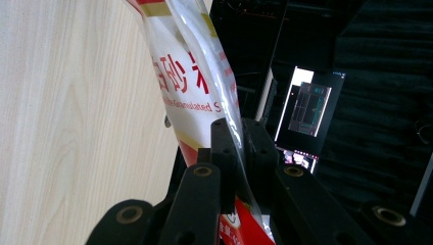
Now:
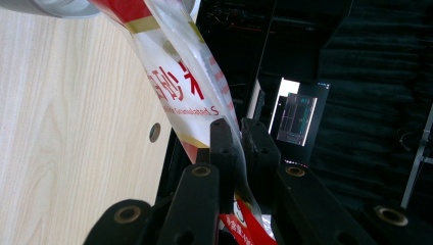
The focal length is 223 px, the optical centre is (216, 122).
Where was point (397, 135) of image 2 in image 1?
[415, 127]
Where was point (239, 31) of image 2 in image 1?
[252, 18]
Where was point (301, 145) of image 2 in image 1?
[313, 136]
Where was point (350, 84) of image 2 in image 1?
[367, 73]
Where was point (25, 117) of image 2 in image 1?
[48, 96]
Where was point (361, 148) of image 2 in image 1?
[375, 140]
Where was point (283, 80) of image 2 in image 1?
[296, 68]
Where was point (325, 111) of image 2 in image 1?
[339, 102]
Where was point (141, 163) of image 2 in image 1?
[156, 148]
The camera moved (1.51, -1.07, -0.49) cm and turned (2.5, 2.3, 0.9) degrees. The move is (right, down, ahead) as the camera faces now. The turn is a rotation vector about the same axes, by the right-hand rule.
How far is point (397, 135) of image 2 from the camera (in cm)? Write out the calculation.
Match in image 1: (415, 127)
Lens distortion: small
Corrected for the turn = (415, 127) rotated by (-2.5, -2.3, -0.9) degrees = (400, 133)
Shift in x = 400 - 397 = 3 px, too small to triangulate
Estimated depth ≈ 172.6 cm
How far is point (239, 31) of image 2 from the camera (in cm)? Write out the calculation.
Match in image 1: (252, 18)
Lens distortion: small
Corrected for the turn = (252, 18) rotated by (-2.5, -2.3, -0.9) degrees = (241, 30)
Shift in x = 241 - 239 = 2 px, too small to triangulate
Estimated depth ≈ 188.3 cm
